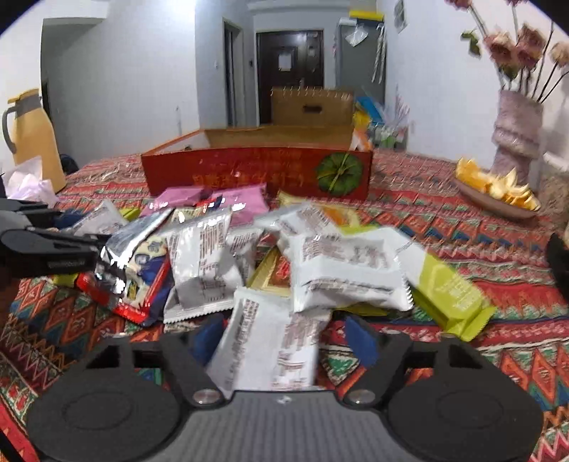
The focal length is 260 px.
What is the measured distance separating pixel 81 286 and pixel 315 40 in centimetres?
489.7

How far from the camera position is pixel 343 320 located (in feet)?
0.548

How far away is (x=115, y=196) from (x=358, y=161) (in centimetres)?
39.9

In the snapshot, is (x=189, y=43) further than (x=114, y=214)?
Yes

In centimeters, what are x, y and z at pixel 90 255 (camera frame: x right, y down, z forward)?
(-14.4, -0.1, 15.7)

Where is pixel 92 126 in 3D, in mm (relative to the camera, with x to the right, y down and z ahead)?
(-2600, -1756, 2521)

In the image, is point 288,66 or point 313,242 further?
point 288,66

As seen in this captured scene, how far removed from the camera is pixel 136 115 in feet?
7.970

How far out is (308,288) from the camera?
0.526 feet

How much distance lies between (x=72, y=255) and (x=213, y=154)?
0.224 meters

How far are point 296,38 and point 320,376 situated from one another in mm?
4962

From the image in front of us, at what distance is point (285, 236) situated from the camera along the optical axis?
194 millimetres

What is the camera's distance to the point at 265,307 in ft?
0.499

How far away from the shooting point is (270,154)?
0.305 meters

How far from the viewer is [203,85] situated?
2.369 meters

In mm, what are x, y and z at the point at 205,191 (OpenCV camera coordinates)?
(-101, -82, 317)

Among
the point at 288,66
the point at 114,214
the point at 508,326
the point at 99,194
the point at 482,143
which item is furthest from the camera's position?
the point at 288,66

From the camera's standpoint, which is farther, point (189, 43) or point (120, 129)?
point (120, 129)

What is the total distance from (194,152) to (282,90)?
1.004 meters

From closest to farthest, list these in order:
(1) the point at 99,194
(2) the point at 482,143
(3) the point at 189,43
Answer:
(1) the point at 99,194 → (2) the point at 482,143 → (3) the point at 189,43

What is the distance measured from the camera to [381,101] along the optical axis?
7.942 ft

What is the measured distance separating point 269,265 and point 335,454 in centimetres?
16.2

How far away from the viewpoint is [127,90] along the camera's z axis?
223.4cm
